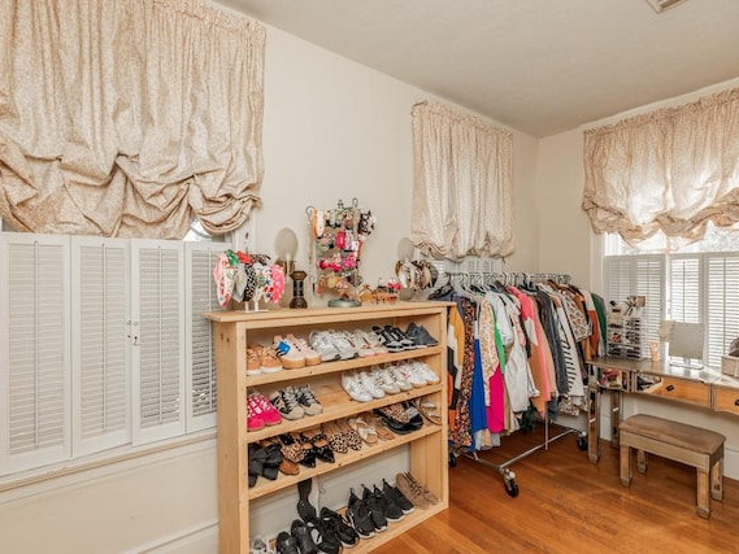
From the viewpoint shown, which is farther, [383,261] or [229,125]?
[383,261]

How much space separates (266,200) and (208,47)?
79 centimetres

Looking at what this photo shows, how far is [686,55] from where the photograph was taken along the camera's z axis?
2.45m

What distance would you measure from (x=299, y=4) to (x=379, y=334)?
1863mm

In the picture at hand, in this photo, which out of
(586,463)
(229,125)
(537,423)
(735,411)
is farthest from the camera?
(537,423)

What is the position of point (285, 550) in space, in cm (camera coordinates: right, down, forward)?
(-41, 132, 184)

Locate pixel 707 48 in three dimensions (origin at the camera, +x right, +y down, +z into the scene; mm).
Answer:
(2100, -1422, 2382)

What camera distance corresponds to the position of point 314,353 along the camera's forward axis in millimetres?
1930

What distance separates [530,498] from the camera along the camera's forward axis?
2492 millimetres

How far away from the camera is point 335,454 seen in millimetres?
2012

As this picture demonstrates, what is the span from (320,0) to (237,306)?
1636mm

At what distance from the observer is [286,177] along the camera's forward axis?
2.21 meters

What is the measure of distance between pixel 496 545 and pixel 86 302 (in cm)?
235

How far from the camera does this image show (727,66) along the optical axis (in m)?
2.62

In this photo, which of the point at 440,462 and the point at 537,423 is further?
the point at 537,423

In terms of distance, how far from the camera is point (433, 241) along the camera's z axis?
2878mm

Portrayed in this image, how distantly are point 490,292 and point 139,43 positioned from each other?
8.06 ft

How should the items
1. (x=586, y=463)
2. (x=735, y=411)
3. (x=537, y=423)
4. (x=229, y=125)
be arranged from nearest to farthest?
(x=229, y=125) < (x=735, y=411) < (x=586, y=463) < (x=537, y=423)

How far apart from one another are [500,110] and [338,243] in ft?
6.94

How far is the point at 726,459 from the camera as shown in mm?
2790

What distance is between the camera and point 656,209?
3.13 m

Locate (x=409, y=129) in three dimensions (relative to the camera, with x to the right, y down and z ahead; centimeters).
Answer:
(30, -110, 284)

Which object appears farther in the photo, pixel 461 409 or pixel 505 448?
pixel 505 448
